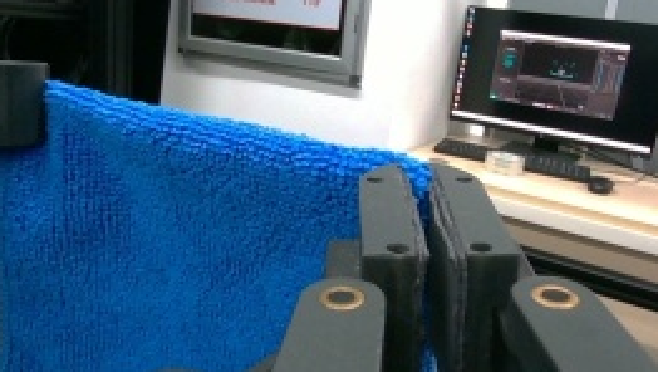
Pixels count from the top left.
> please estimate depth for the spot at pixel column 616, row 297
About 35.2 inches from the camera.
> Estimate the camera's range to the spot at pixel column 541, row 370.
I'd estimate 2.4 inches.
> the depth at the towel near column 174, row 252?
Estimated at 6.3 inches.
